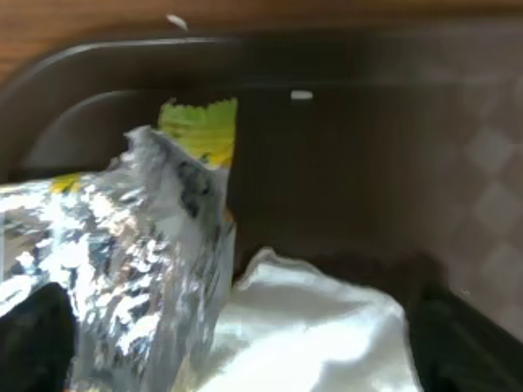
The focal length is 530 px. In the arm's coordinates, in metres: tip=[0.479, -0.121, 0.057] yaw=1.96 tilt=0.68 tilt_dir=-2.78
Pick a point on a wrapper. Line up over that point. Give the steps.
Wrapper: pixel (120, 232)
Where the gripper would land: (236, 291)
Gap right in the image ≈ -0.031 m
Gap up in the image ≈ 0.015 m
Image right, in the arm's axes = (cos(yaw), sin(yaw)) = (cos(1.96), sin(1.96)) = (-0.379, 0.925)
Image up, in the arm's axes = (-sin(yaw), cos(yaw)) = (-0.925, -0.379)
Move = gap right · image right + gap up · image up = -0.031 · (-0.379, 0.925) + 0.015 · (-0.925, -0.379) = (-0.002, -0.034) m
New position = tip + move = (0.479, -0.121) + (-0.002, -0.034) = (0.477, -0.155) m
Length of the move = √((-0.002)² + (-0.034)²) = 0.034 m
Lined up already (within 0.02 m)? 0.034 ≥ 0.02, so no
